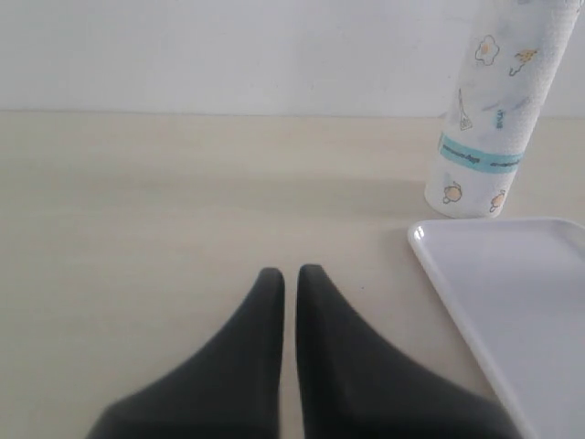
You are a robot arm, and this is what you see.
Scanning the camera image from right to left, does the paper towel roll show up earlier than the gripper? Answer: Yes.
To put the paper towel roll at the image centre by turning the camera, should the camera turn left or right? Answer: Right.
